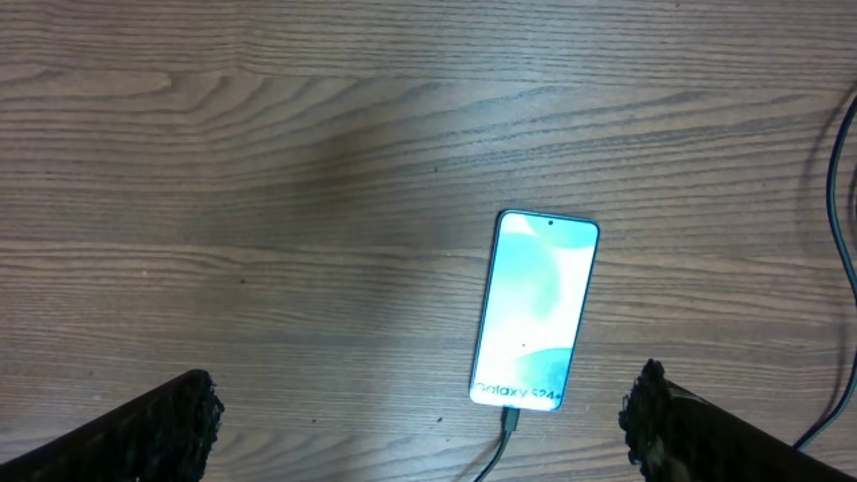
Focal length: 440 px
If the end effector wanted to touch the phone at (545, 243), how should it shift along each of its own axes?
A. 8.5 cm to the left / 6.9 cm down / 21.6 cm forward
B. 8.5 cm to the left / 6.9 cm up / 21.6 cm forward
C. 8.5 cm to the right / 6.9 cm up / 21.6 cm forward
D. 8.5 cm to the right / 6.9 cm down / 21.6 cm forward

D

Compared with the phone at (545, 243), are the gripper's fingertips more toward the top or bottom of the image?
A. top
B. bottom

B

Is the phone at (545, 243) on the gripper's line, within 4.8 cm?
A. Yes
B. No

B

